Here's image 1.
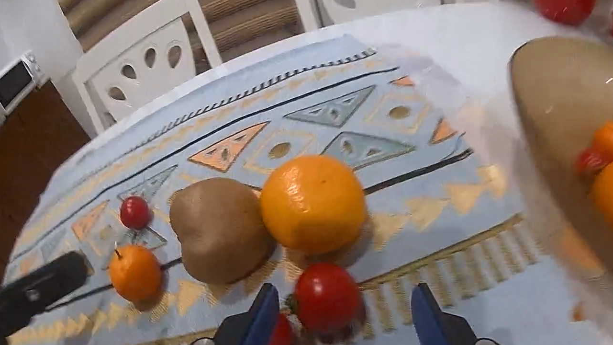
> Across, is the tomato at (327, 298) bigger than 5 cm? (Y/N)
N
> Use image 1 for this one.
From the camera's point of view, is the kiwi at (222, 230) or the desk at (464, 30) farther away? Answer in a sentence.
Comparing how far the desk at (464, 30) and the kiwi at (222, 230) are from the camera, the farther is the desk.
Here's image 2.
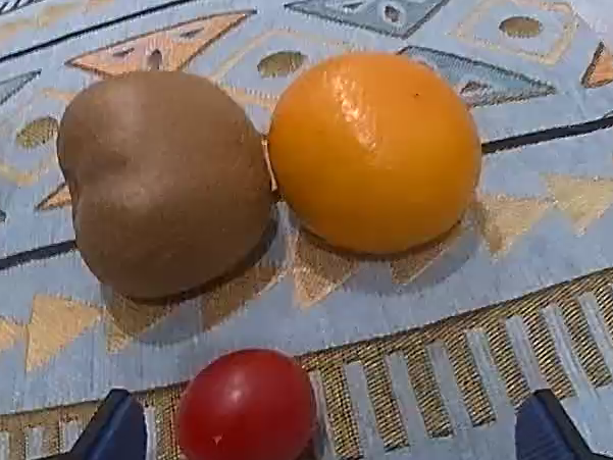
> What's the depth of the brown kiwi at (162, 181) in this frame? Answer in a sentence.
The scene depth at the brown kiwi at (162, 181) is 14.4 cm.
